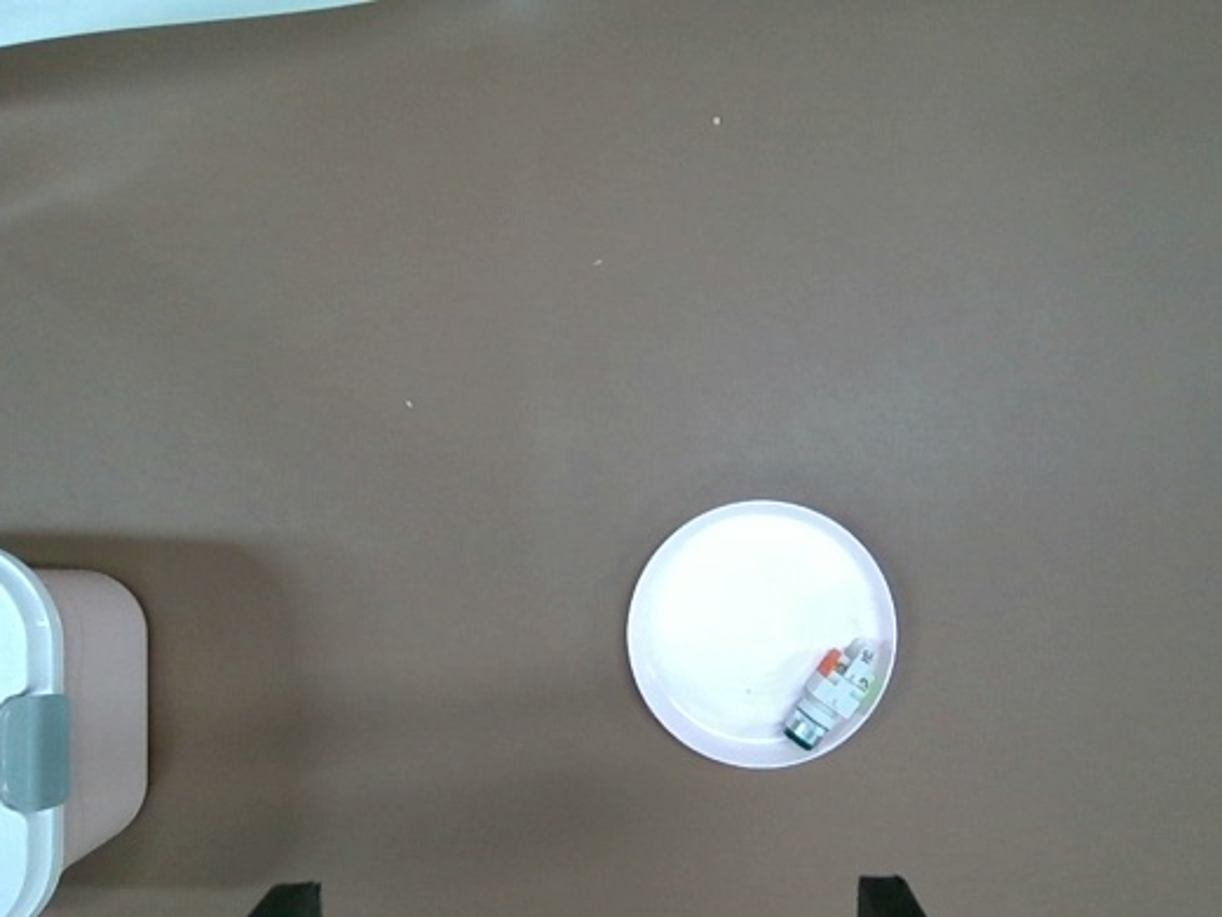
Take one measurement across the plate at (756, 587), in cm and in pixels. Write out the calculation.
True span ≈ 18.4 cm
Opposite edges: (702, 753), (820, 516)
Span in the image = √((820 − 702)² + (753 − 516)²) = 265 px
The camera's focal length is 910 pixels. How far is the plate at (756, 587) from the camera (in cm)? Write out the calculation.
Depth = focal length × true span / span in the image = 910 × 18.4 / 265 = 63.2 cm
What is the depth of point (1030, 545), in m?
0.632
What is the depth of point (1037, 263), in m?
0.626
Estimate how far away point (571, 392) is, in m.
0.643
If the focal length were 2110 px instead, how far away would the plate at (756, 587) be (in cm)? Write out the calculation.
Depth = focal length × true span / span in the image = 2110 × 18.4 / 265 = 146.5 cm
